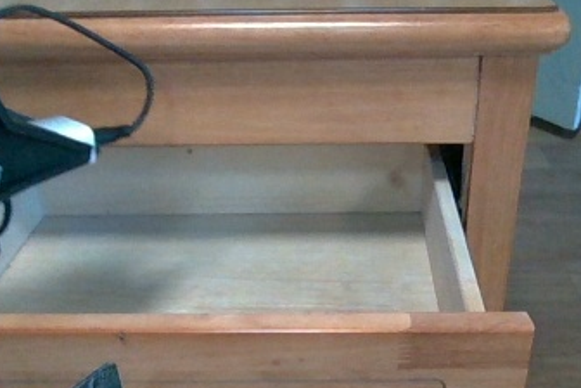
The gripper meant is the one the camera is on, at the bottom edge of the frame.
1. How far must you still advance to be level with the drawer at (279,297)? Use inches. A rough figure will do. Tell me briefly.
Around 13 in to go.
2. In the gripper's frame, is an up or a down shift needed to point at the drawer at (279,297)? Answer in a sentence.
Move down.
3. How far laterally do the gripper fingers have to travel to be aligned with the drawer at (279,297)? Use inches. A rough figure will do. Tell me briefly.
Estimate: 2 in left.
